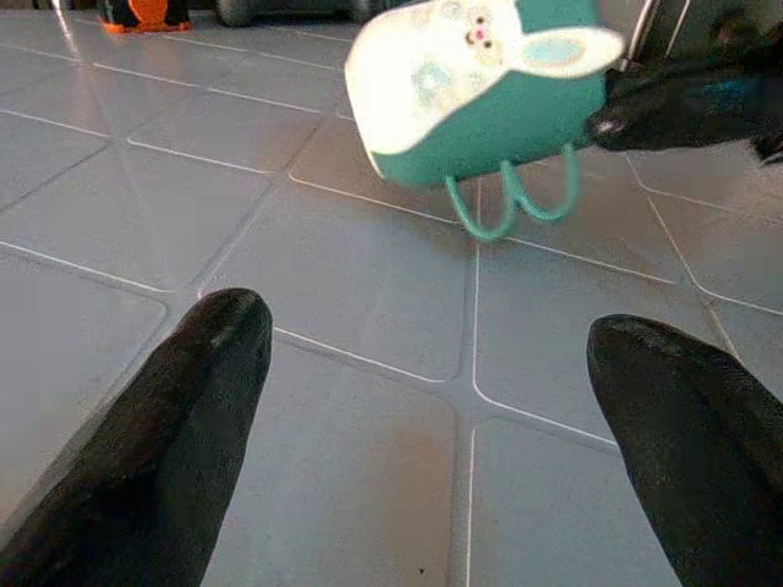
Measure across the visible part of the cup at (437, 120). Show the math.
True span ≈ 9.5 cm
Endpoints: (355, 120), (589, 120)
Span in pixels = 589 - 355 = 234 px
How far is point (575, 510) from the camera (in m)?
0.137
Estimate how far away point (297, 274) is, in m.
0.207
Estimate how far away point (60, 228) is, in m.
0.214
